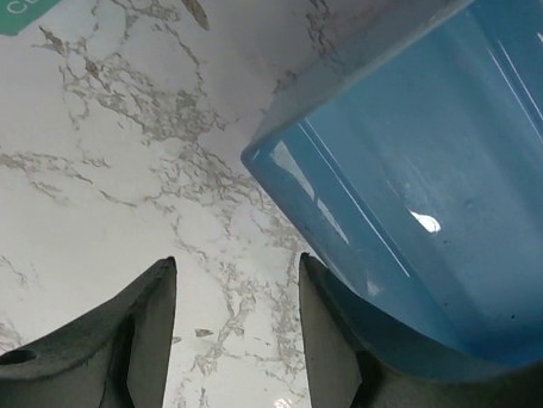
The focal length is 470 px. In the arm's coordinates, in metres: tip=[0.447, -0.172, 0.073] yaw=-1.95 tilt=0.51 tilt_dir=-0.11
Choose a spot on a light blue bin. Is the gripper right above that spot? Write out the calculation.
Light blue bin: at (449, 184)
Where the gripper would land: (258, 202)
Offset right in the image ≈ 0.077 m
Offset up in the image ≈ 0.012 m
Image right, in the arm's axes = (cos(yaw), sin(yaw)) = (cos(-1.95), sin(-1.95)) = (-0.370, -0.929)
Image up, in the arm's axes = (-sin(yaw), cos(yaw)) = (0.929, -0.370)
Move = offset right × image right + offset up × image up = 0.077 × (-0.370, -0.929) + 0.012 × (0.929, -0.370) = (-0.017, -0.076) m
Target = tip + move = (0.447, -0.172) + (-0.017, -0.076) = (0.430, -0.248) m
Distance to move = √((-0.017)² + (-0.076)²) = 0.078 m
Lined up (within 0.02 m)? 0.078 ≥ 0.02, so no
